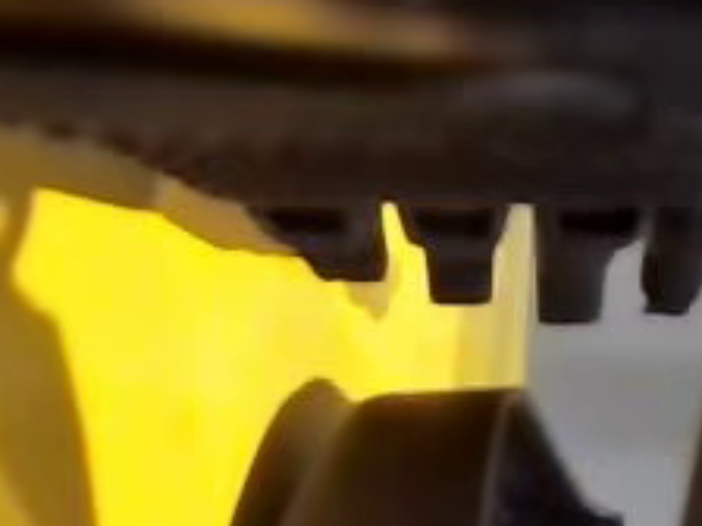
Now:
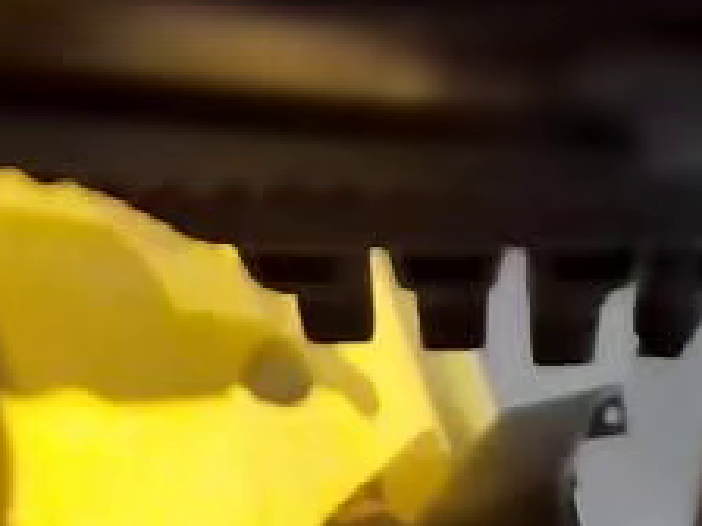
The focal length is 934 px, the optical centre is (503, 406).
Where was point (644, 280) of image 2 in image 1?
on the gripper
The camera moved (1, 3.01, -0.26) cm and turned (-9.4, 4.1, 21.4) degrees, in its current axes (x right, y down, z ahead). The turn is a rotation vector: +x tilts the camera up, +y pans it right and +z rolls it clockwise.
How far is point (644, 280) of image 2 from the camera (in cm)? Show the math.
Same point in image 1: it moves with the camera, so can't triangulate
Estimated depth ≈ 9.2 cm
